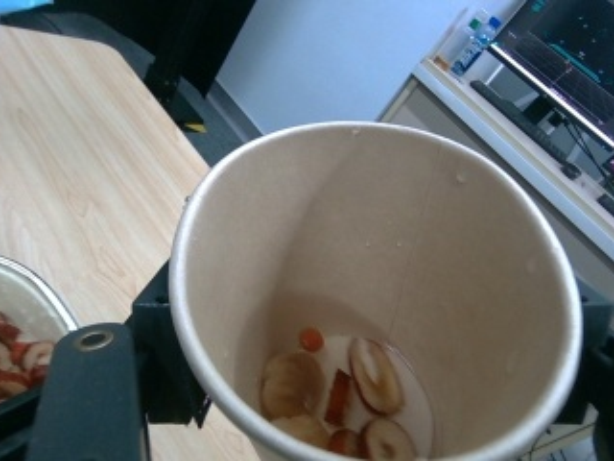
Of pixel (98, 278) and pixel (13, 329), pixel (98, 278) is lower.
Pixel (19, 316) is 11.4cm above the table.
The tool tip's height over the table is 25.7cm.
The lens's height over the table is 31.9cm.
